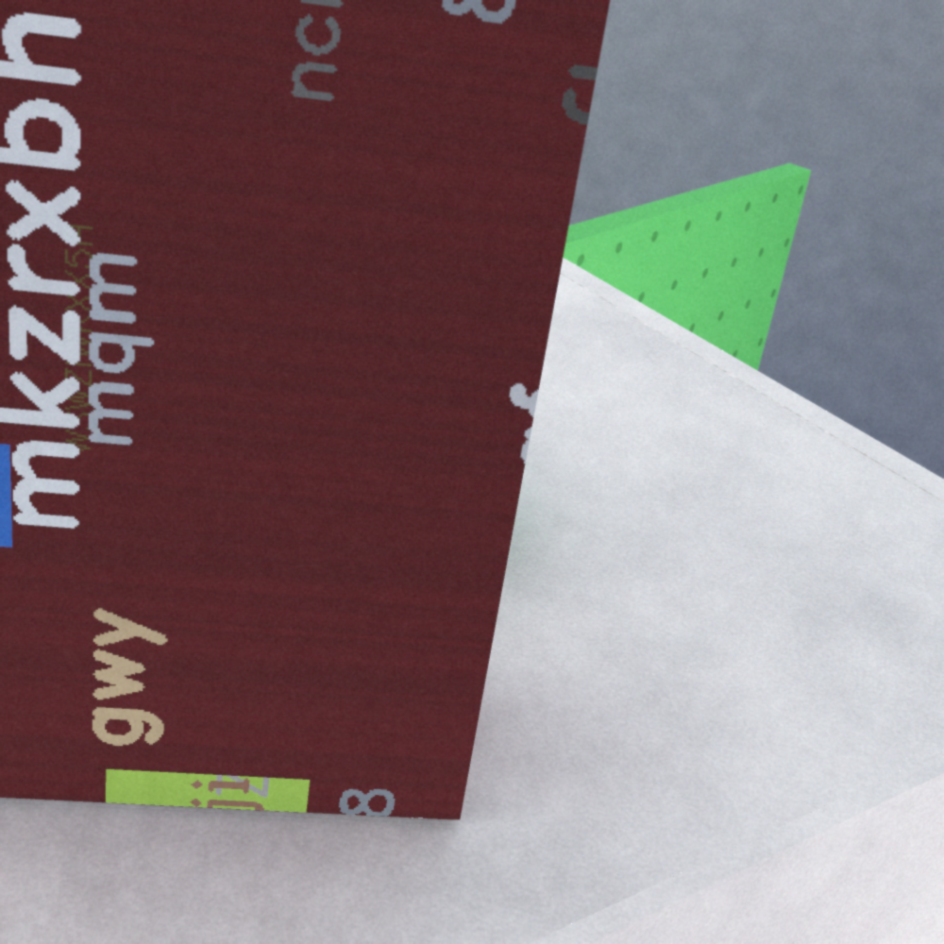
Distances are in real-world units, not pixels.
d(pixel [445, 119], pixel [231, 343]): 37mm
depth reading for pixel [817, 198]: 2790mm
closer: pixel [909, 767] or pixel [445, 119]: Pixel [445, 119]
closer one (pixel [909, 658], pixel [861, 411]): Pixel [909, 658]
